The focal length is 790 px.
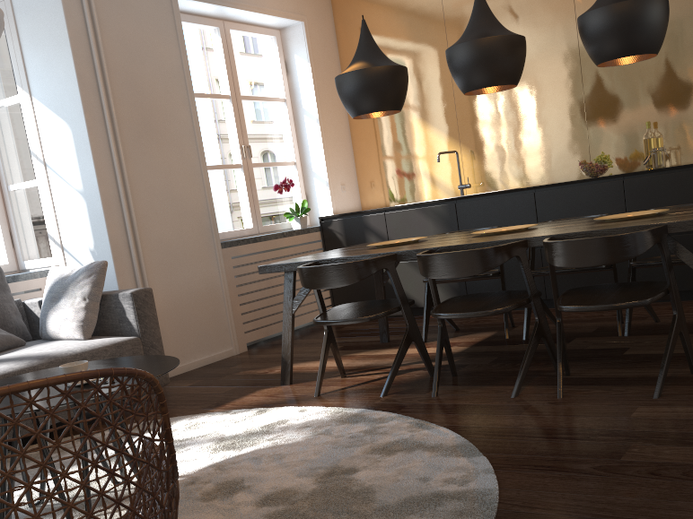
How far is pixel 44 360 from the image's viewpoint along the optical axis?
3.89 meters

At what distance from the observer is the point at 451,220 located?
19.8 ft

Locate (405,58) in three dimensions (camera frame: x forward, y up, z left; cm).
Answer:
(686, 169, -50)

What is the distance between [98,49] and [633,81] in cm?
369

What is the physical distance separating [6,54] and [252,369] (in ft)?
161

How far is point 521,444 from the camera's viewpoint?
9.09 ft

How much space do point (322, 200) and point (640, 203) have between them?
2.76 meters

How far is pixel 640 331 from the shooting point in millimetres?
4415

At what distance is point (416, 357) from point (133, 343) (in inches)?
63.1

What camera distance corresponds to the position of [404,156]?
6.98 meters

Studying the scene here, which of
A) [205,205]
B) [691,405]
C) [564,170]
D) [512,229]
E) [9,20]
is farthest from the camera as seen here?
[564,170]

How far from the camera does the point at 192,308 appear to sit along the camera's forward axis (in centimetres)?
547

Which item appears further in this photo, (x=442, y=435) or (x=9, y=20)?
(x=9, y=20)

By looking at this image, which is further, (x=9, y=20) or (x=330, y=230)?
(x=330, y=230)

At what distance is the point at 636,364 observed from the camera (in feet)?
12.0

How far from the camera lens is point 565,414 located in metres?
3.04

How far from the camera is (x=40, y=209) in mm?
48571

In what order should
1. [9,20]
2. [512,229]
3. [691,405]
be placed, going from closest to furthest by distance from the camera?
[691,405] < [512,229] < [9,20]

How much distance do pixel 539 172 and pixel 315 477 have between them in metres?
4.20

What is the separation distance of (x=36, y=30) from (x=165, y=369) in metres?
3.19

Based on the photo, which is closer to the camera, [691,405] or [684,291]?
[691,405]

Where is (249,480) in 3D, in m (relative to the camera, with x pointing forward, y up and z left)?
(2.82, -0.79, 0.35)

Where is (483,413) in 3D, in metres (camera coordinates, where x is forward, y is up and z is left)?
(3.24, -0.64, -0.57)
